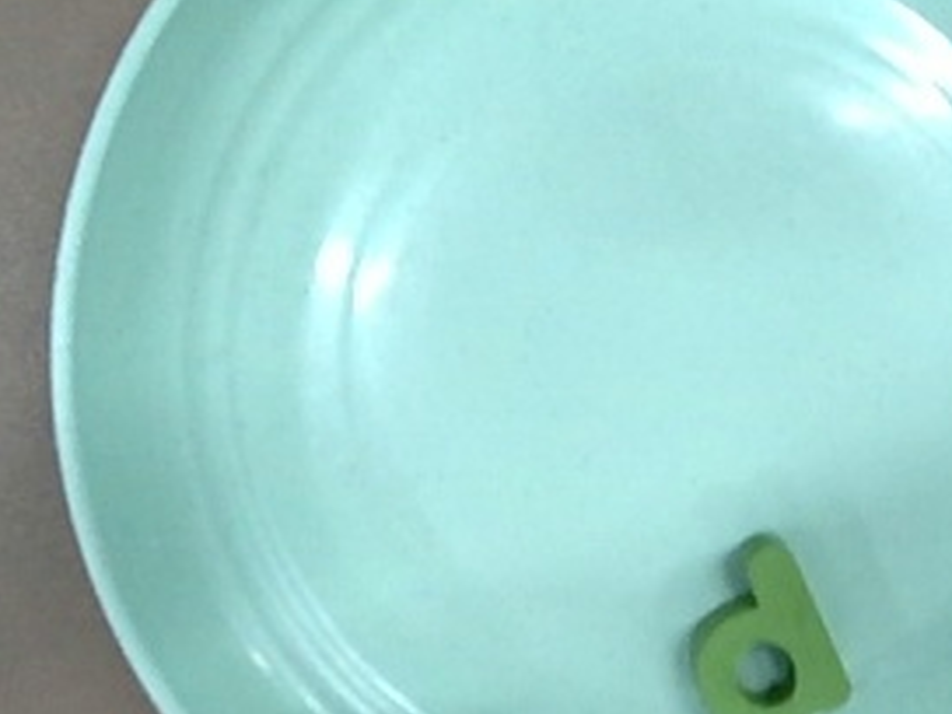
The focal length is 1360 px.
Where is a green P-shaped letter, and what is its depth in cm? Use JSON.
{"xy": [764, 656], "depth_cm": 23.4}
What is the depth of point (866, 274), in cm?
22.8
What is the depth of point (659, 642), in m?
0.23
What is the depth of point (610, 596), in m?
0.23
